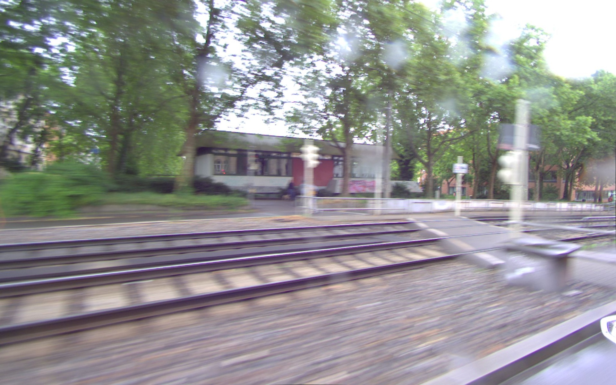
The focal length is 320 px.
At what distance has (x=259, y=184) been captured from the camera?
2784 cm

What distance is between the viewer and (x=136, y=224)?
8.62 metres

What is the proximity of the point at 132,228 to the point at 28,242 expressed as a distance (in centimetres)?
194

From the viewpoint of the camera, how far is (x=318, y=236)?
7989mm

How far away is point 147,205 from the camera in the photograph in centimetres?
1382

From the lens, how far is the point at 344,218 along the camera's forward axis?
1180cm

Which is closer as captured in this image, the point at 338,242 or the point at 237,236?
the point at 338,242

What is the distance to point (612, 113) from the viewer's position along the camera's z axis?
31814 mm

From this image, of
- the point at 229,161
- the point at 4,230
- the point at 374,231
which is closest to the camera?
the point at 4,230

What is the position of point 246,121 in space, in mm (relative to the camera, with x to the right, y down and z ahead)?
(-4440, -4915, 21980)

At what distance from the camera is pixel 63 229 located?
7028 mm

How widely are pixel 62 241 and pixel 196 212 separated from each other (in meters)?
6.14

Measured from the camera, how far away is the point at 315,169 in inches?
1212

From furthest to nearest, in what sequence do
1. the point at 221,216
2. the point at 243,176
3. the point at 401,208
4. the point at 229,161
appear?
the point at 229,161
the point at 243,176
the point at 401,208
the point at 221,216

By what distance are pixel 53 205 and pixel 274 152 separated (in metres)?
18.4

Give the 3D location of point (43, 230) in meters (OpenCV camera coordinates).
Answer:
(-5.77, 0.75, 6.83)

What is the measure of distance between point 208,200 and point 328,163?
17.4m

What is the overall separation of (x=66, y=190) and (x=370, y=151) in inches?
1054

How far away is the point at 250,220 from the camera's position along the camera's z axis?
34.2 ft

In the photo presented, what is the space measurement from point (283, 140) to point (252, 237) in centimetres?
1911

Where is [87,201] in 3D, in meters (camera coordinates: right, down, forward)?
(-9.01, 0.24, 12.78)

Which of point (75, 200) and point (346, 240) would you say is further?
point (75, 200)

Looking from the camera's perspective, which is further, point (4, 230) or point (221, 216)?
point (221, 216)
